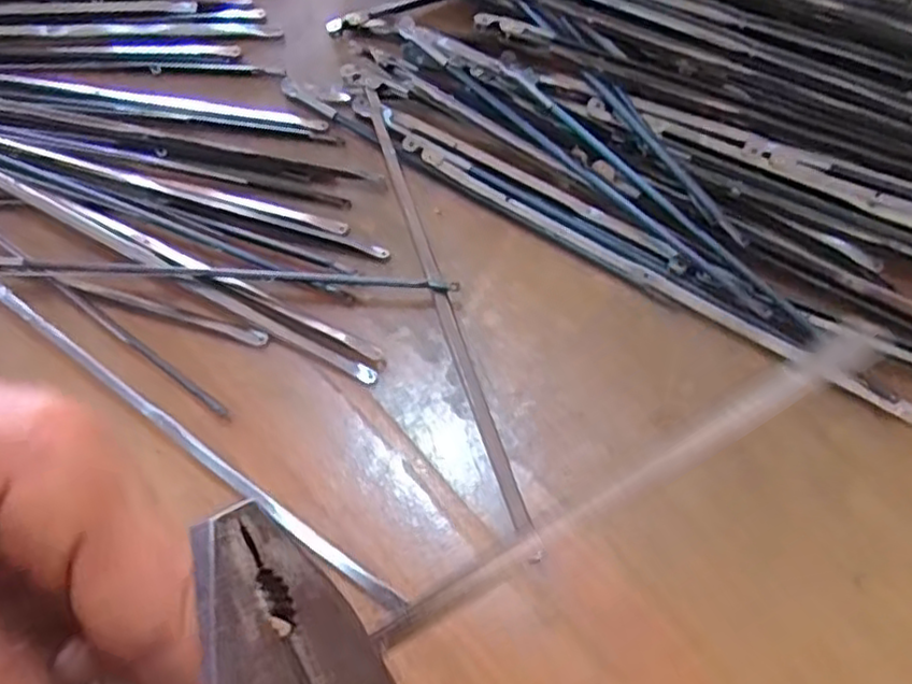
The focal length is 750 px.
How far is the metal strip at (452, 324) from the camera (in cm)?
25.0
